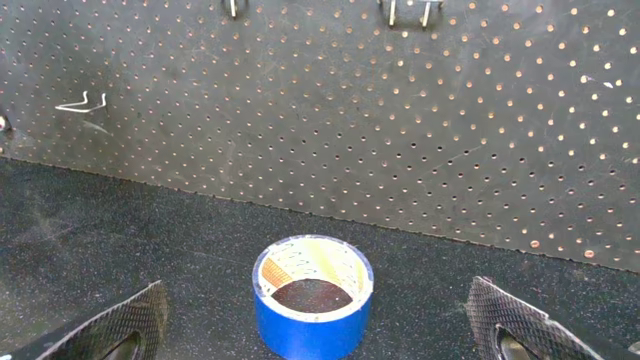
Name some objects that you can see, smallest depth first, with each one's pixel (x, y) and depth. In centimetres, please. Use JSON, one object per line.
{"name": "blue tape roll", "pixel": [290, 334], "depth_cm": 22.4}
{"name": "black pegboard", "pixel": [515, 125], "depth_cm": 30.3}

